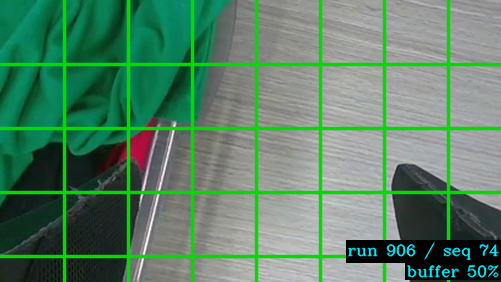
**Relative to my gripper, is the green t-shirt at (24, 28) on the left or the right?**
For the green t-shirt at (24, 28), it's left.

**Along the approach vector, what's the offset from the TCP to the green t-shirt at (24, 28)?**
It's 3.6 in.

